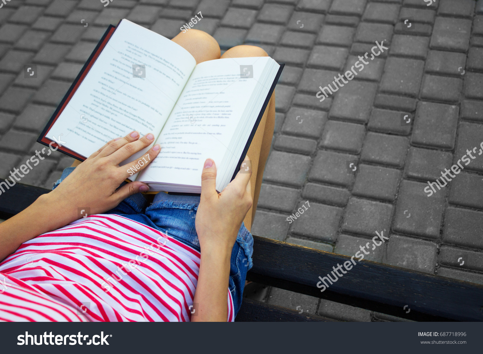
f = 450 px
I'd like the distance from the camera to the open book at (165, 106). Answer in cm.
73.5 cm

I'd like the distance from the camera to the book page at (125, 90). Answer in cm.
72.8 cm

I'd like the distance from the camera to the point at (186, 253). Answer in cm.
65.9 cm

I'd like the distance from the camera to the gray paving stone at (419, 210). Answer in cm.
105.6 cm

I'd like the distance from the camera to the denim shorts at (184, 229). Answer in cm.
67.8 cm

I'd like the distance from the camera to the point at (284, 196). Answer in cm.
114.4 cm

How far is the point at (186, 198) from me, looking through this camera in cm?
70.5 cm

